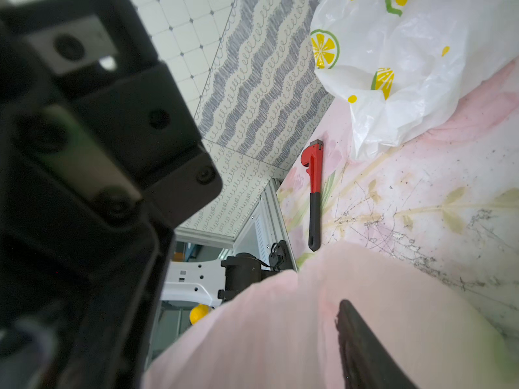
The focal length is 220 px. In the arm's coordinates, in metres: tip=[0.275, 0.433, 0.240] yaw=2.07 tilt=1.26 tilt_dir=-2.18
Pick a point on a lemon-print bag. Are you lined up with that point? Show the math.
Lemon-print bag: pixel (395, 67)
Going straight down, the gripper lands at: (477, 328)
Error right in the picture ≈ 0.038 m (as if seen from straight overhead; perspective puts the point's pixel left of the landing spot)
Error up in the picture ≈ 0.290 m
Picture right, in the arm's axes = (cos(yaw), sin(yaw)) = (cos(2.07), sin(2.07)) = (-0.479, 0.878)
Picture up, in the arm's axes = (-sin(yaw), cos(yaw)) = (-0.878, -0.479)
Move = error right × picture right + error up × picture up = 0.038 × (-0.479, 0.878) + 0.290 × (-0.878, -0.479) = (-0.273, -0.106) m
Target = tip + move = (0.275, 0.433) + (-0.273, -0.106) = (0.002, 0.327) m
Distance to move = √((-0.273)² + (-0.106)²) = 0.293 m
Lined up (within 0.02 m)? 0.293 ≥ 0.02, so no
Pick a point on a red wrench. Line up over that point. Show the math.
Red wrench: pixel (314, 188)
Going straight down, the gripper lands at: (477, 328)
Error right in the picture ≈ -0.184 m
Error up in the picture ≈ 0.235 m
Picture right, in the arm's axes = (cos(yaw), sin(yaw)) = (cos(2.07), sin(2.07)) = (-0.479, 0.878)
Picture up, in the arm's axes = (-sin(yaw), cos(yaw)) = (-0.878, -0.479)
Move = error right × picture right + error up × picture up = -0.184 × (-0.479, 0.878) + 0.235 × (-0.878, -0.479) = (-0.118, -0.274) m
Target = tip + move = (0.275, 0.433) + (-0.118, -0.274) = (0.157, 0.159) m
Distance to move = √((-0.118)² + (-0.274)²) = 0.298 m
Lined up before the move (within 0.02 m)? 0.298 ≥ 0.02, so no
